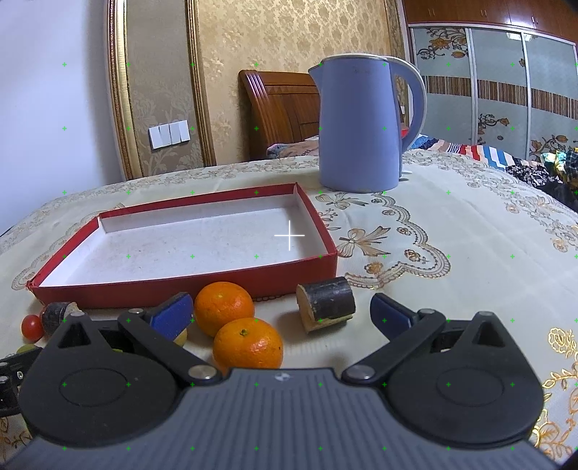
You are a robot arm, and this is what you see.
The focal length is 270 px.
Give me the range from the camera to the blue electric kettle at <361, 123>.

38.9 centimetres.

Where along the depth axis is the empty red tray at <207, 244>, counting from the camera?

30.7 centimetres.

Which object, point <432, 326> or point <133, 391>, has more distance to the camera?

Point <432, 326>.

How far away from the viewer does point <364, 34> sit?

179.7 centimetres.

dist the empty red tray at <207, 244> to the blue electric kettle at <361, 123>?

29.3 centimetres.

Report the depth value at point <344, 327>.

18.1 centimetres.

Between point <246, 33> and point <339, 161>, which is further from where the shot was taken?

Point <246, 33>.

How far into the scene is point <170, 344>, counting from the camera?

6.7 centimetres.

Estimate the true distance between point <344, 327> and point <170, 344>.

14.2 centimetres.

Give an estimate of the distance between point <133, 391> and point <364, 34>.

256.5 centimetres.

